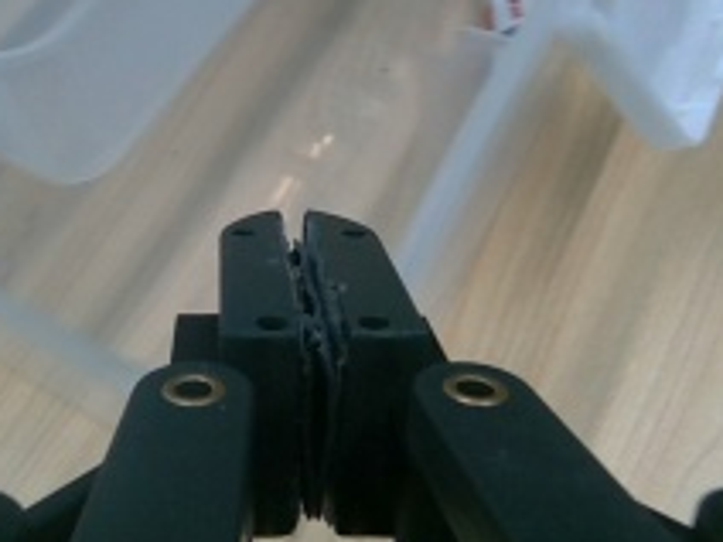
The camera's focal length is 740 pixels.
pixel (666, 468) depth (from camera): 21.5 centimetres.
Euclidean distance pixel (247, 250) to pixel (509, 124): 18.8 centimetres.
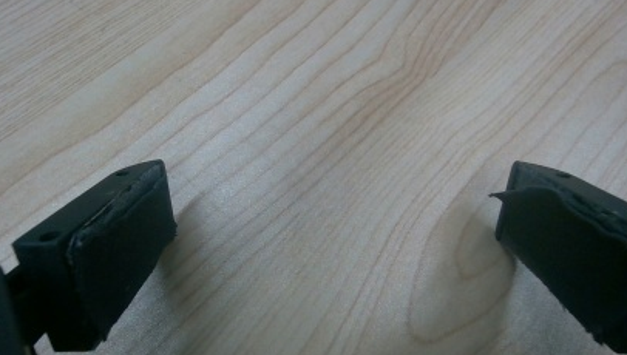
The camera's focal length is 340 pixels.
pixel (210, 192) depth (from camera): 9.9 centimetres.
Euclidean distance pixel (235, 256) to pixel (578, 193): 8.0 centimetres.
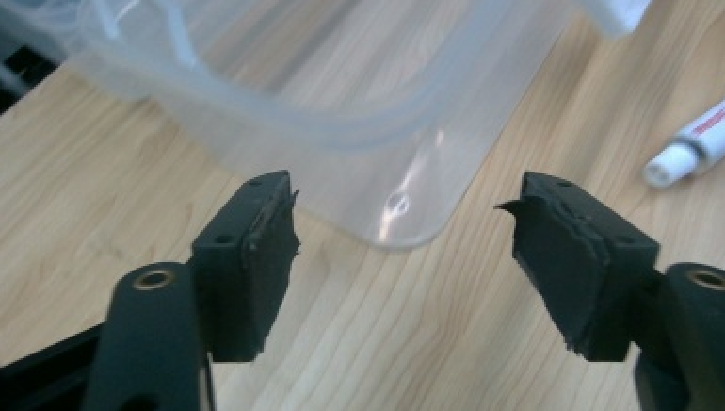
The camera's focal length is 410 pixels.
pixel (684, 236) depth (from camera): 17.7 centimetres.
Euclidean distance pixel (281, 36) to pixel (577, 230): 30.0 centimetres.
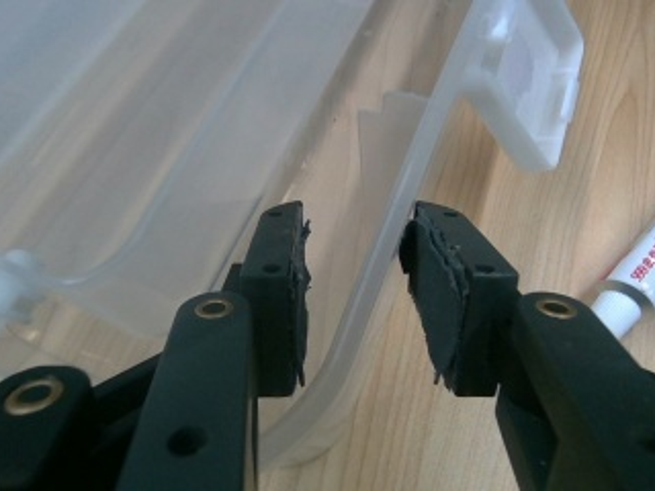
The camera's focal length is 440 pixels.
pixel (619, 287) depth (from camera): 16.6 centimetres.
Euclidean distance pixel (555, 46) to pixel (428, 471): 16.7 centimetres.
